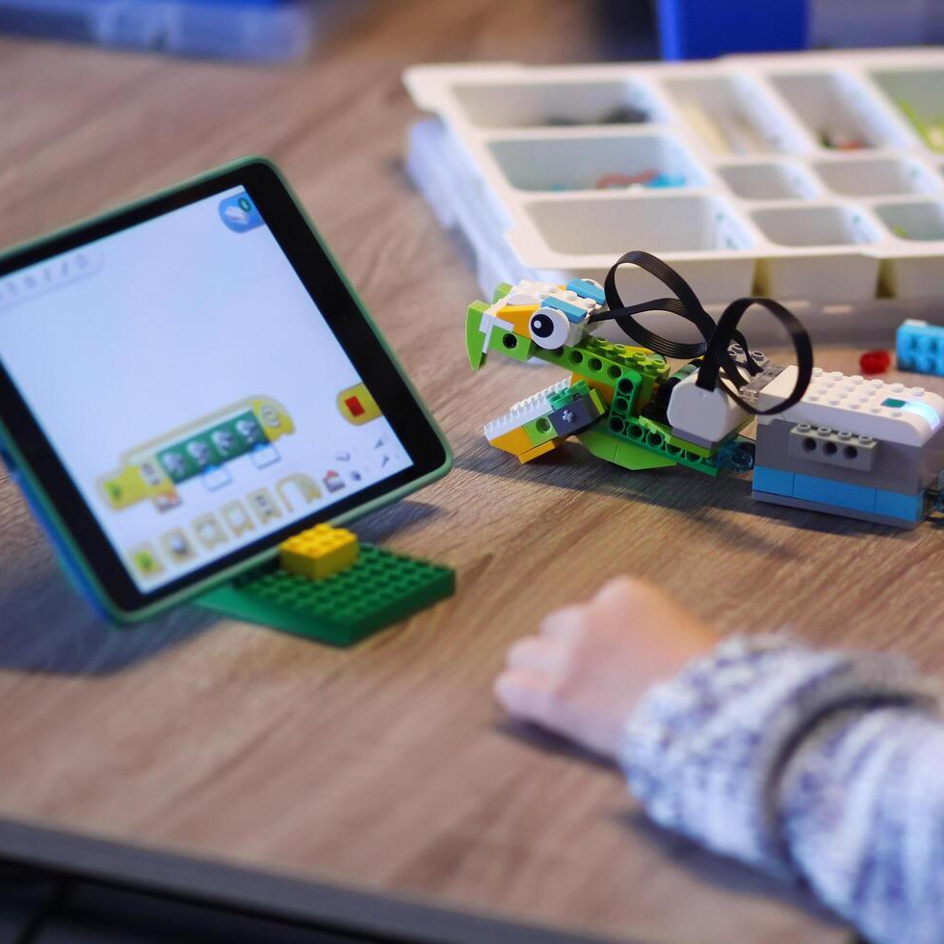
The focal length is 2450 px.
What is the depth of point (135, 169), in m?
1.271
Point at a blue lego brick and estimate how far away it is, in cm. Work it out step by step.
Pixel: (833, 493)
Edges: (755, 483), (875, 501)
Size in the image = sqrt((875 - 755)^2 + (501 - 483)^2) = 121 px
Real size ≈ 4.5 cm
Depth = focal length * real size / size in the image = 2450 * 4.5 / 121 = 91.1 cm
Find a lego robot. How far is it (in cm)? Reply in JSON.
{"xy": [788, 410], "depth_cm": 90.7}
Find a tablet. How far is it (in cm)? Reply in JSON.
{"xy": [182, 383], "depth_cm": 85.5}
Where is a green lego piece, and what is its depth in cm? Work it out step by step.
Pixel: (333, 594)
Edges: (197, 603), (453, 587)
Size in the image = sqrt((453 - 197)^2 + (603 - 587)^2) = 256 px
Real size ≈ 8.8 cm
Depth = focal length * real size / size in the image = 2450 * 8.8 / 256 = 84.2 cm
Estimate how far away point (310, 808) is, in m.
0.756
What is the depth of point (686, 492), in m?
0.938
